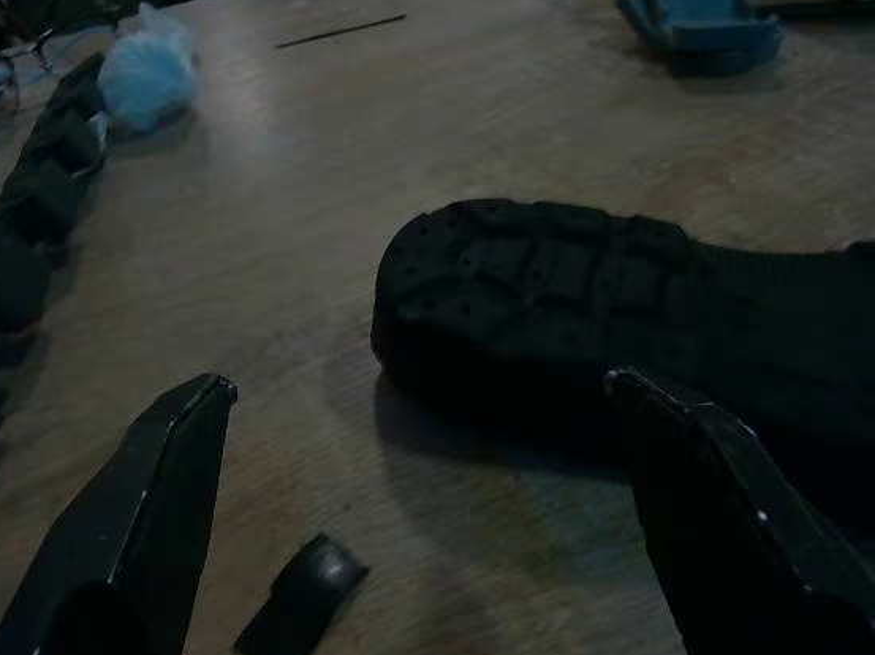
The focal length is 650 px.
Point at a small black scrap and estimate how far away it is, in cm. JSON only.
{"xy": [301, 608], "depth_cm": 16.1}
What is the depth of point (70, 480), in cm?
20.2
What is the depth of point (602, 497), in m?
0.175
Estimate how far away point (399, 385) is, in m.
0.208
